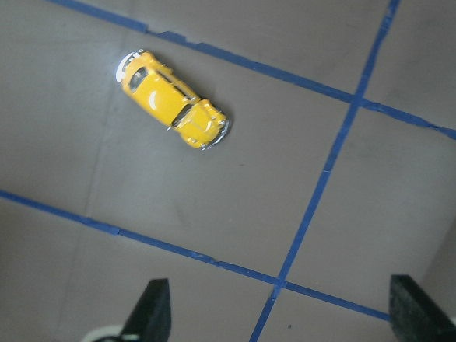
What is the forward (approach-axis) distance from the jaw tips to the yellow beetle car at x=148, y=81?
=> 0.206m
Work out how far left or right the yellow beetle car at x=148, y=81 is from the claw.
=> left by 0.112m
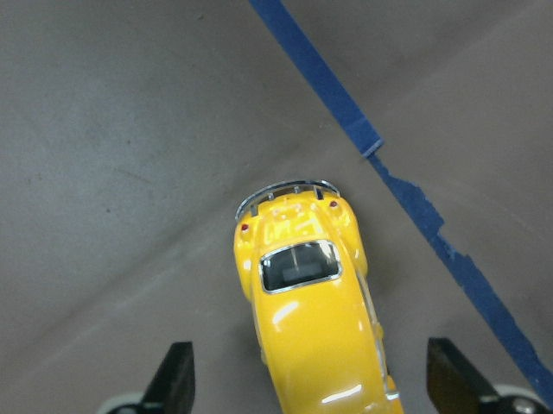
Work out how far left or right the yellow beetle car at x=300, y=258 is from the claw.
=> left by 0.004m
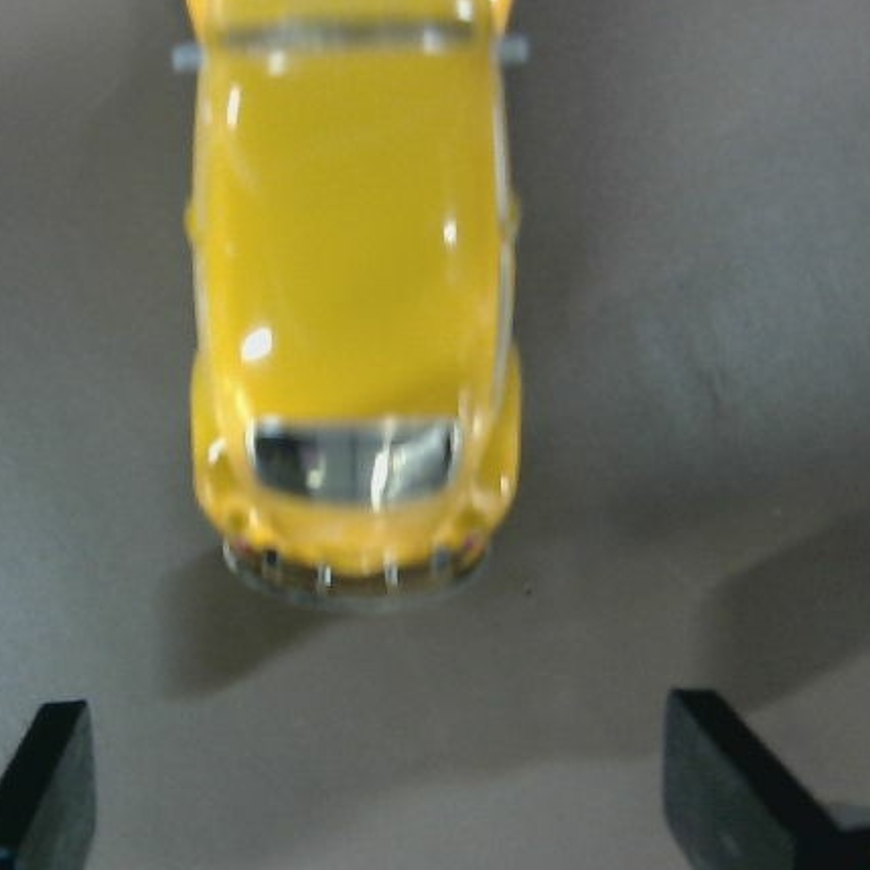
Work out how far left or right the yellow beetle car at x=355, y=388 is from the claw.
=> left by 0.005m
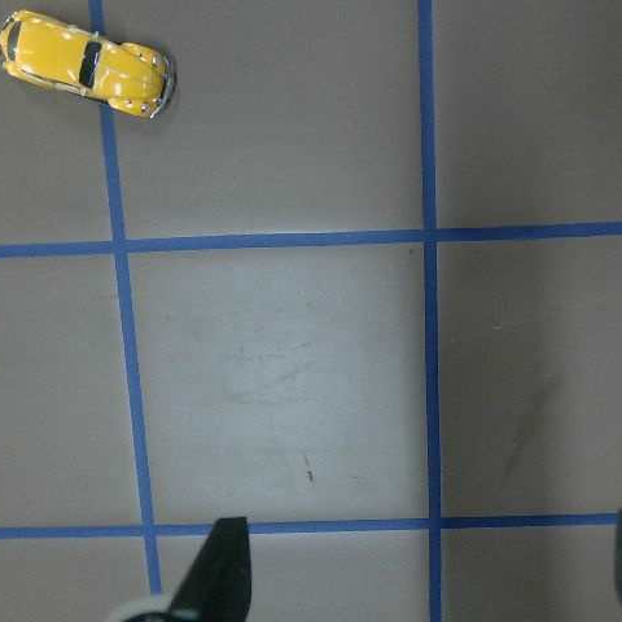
Work out how far left or right the yellow beetle car at x=46, y=52 is from the claw.
=> left by 0.246m
